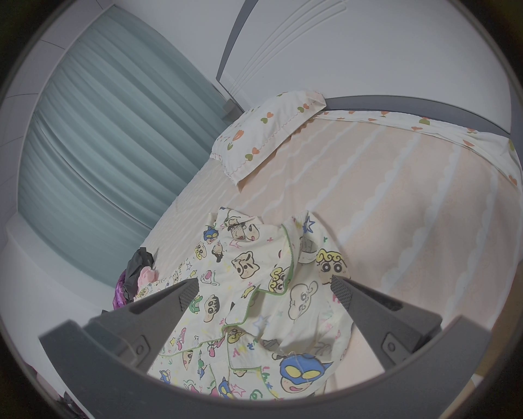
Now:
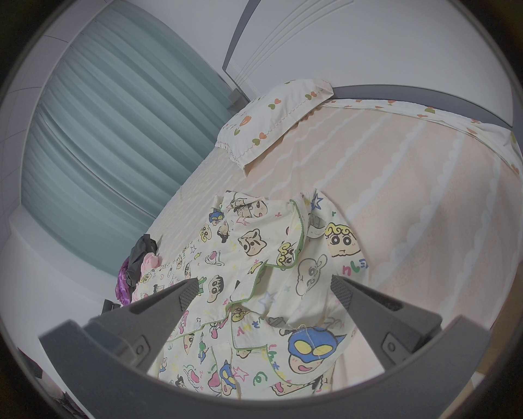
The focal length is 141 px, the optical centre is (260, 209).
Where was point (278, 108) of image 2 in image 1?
[270, 122]
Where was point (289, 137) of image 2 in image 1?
[282, 151]
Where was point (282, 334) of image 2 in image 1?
[274, 358]
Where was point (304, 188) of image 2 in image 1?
[296, 209]
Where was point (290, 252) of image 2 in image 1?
[281, 278]
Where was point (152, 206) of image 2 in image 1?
[149, 217]
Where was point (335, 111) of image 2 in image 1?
[328, 124]
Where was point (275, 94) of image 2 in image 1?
[268, 107]
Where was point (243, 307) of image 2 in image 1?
[239, 328]
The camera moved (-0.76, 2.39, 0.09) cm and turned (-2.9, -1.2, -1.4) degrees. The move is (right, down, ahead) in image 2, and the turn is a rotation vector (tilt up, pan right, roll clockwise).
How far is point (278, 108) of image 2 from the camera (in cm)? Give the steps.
In image 1: (270, 122)
Lens distortion: too large to triangulate
Estimated depth ≈ 36.6 cm
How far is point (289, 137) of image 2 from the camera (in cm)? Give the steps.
In image 1: (282, 151)
Lens distortion: too large to triangulate
Estimated depth ≈ 37.2 cm
